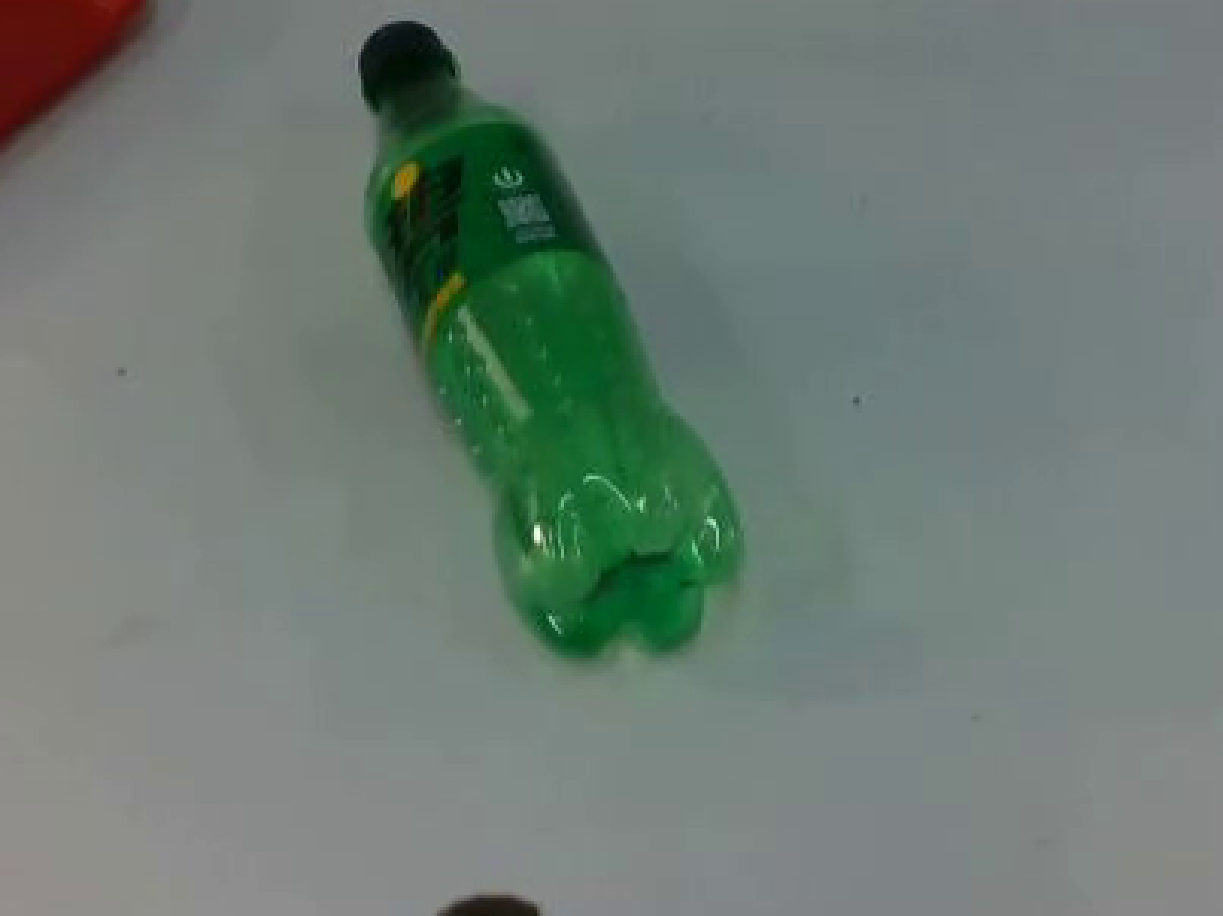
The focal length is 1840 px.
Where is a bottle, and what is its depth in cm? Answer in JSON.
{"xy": [614, 501], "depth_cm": 44.9}
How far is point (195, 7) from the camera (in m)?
0.670
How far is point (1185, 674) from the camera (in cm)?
45.8
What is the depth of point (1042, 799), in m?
0.437
